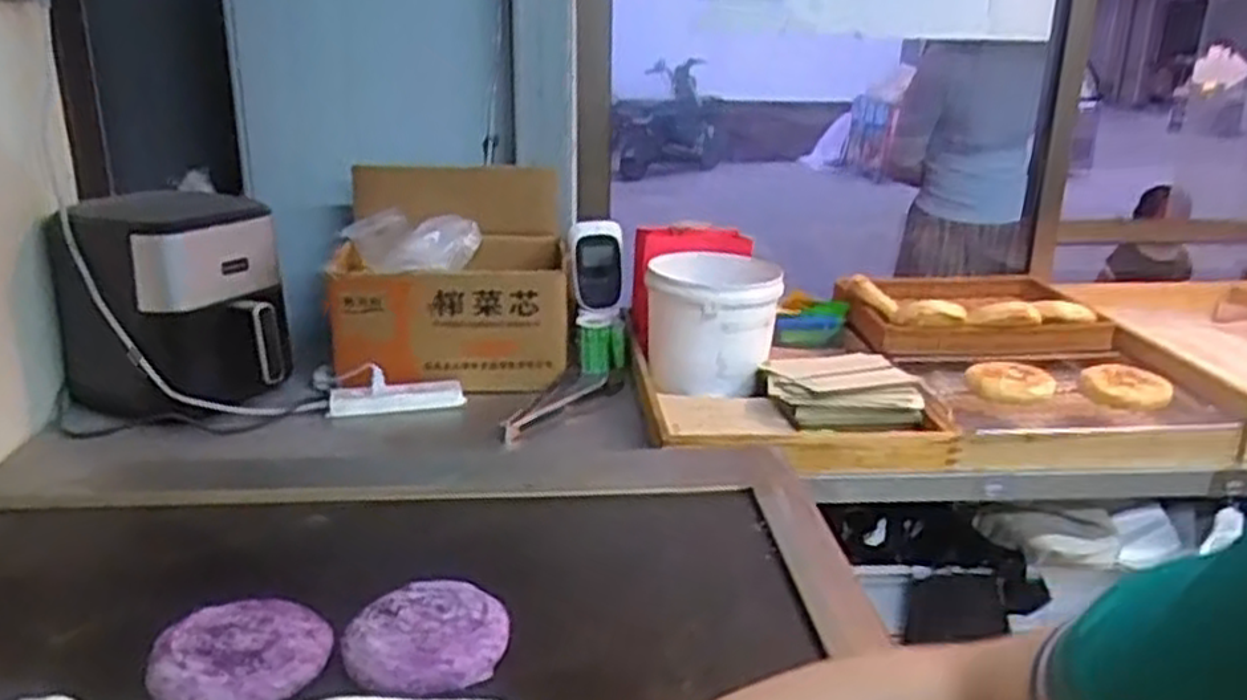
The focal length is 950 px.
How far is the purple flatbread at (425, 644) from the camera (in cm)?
69.8
